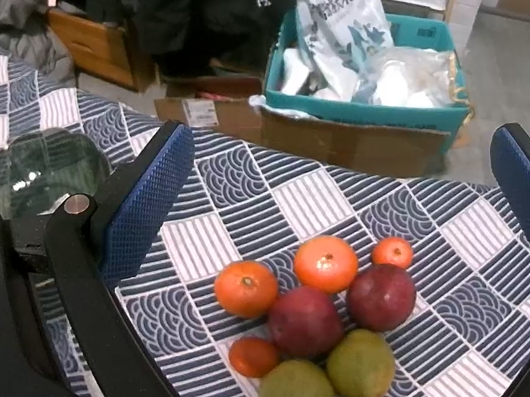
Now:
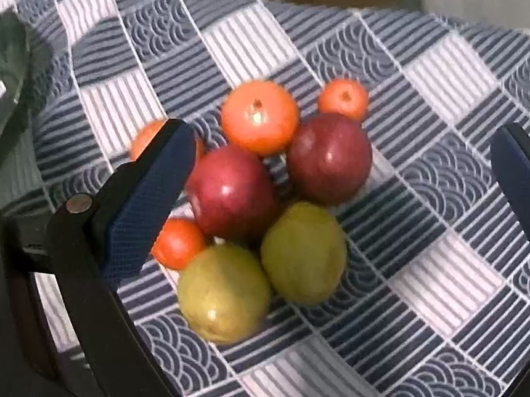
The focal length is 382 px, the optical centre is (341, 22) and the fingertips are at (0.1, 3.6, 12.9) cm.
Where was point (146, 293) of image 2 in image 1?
[217, 393]
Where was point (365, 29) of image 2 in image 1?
[410, 195]
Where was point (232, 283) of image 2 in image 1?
[310, 388]
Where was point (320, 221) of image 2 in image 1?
[377, 343]
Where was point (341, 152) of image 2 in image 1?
[396, 295]
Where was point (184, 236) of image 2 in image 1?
[263, 352]
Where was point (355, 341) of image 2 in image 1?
out of view
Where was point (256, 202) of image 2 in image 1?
[327, 330]
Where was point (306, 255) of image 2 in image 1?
[368, 368]
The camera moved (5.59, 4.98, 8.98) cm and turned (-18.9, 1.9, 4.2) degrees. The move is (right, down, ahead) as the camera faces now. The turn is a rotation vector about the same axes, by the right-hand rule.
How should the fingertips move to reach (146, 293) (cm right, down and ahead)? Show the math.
In image 1: (217, 393)
Lens distortion: too large to triangulate
Depth ≈ 21.8 cm
Right of the camera ≈ -15.7 cm
Down from the camera ≈ 21.9 cm
Offset = (right, down, depth) - fingertips = (-15.7, 21.9, 21.8) - (0.1, 3.6, 12.9) = (-15.8, 18.3, 8.9) cm
Is that point where the fingertips would close? no
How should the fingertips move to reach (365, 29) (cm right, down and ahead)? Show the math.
In image 1: (410, 195)
Lens distortion: too large to triangulate
Depth ≈ 39.4 cm
Right of the camera = (x - centre x) * depth / focal length = (365 - 341) * 39.4 / 382 = 2.5 cm
Down from the camera = (y - centre y) * depth / focal length = (29 - 22) * 39.4 / 382 = 0.7 cm
Offset = (right, down, depth) - fingertips = (2.5, 0.7, 39.4) - (0.1, 3.6, 12.9) = (2.4, -2.9, 26.5) cm
Is that point where the fingertips would close? no
